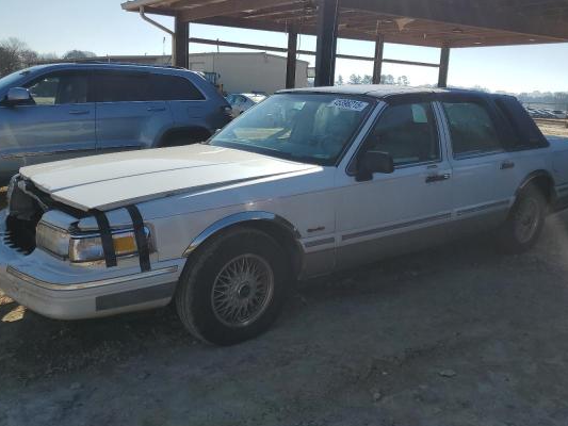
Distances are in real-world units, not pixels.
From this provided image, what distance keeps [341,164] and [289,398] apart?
64.2 inches

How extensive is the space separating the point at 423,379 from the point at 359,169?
4.74ft

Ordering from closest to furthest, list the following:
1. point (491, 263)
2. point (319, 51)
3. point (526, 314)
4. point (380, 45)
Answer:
point (526, 314), point (491, 263), point (319, 51), point (380, 45)

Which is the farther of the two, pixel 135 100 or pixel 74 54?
pixel 74 54

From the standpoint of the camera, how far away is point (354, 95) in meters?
4.39

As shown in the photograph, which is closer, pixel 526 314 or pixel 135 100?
pixel 526 314

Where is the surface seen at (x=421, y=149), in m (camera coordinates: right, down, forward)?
(1.10, -0.51, 4.48)

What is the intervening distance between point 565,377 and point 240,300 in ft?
6.53

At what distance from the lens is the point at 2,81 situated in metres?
6.99

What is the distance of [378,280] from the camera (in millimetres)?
4849

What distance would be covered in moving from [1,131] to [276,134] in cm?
399

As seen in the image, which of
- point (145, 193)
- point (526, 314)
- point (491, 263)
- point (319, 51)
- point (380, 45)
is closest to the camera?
point (145, 193)

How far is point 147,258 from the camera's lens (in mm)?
3094

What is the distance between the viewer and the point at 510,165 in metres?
5.12

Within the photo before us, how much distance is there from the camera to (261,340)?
368cm

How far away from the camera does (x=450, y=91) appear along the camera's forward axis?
16.2 ft

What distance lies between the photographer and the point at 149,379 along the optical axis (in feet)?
10.5

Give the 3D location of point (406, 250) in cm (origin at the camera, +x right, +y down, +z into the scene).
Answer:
(97, 30, 444)

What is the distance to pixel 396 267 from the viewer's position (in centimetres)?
518

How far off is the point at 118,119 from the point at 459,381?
5759 millimetres

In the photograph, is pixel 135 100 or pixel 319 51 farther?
pixel 319 51

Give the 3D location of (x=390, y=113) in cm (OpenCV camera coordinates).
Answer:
(81, -76, 427)

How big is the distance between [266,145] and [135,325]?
5.35 feet
